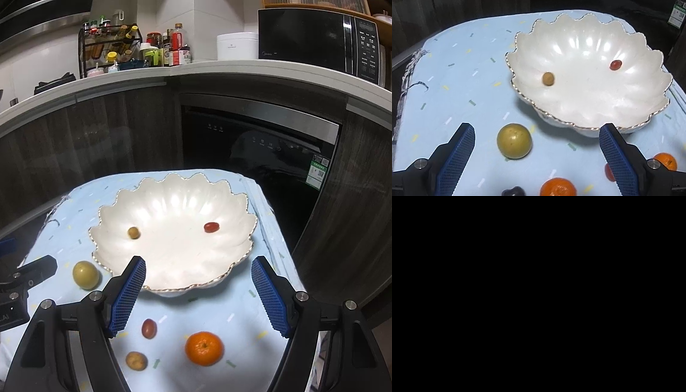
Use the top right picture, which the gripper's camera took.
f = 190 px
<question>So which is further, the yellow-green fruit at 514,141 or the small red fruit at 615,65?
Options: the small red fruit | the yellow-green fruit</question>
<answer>the small red fruit</answer>
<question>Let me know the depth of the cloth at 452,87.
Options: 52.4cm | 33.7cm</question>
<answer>33.7cm</answer>
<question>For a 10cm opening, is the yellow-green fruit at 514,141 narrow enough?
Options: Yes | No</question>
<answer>Yes</answer>
